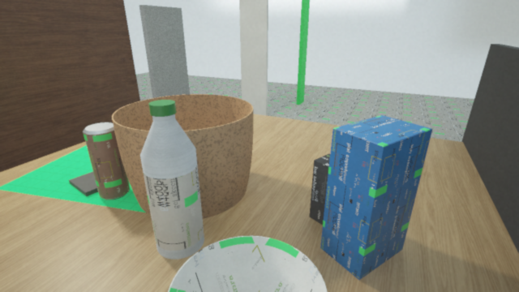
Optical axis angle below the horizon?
23°.
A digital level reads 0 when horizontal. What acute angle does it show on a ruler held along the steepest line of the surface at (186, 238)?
90°.
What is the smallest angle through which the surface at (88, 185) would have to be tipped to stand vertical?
90°.
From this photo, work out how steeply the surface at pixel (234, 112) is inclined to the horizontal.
89°.
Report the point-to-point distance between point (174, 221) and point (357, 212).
22.7 centimeters.
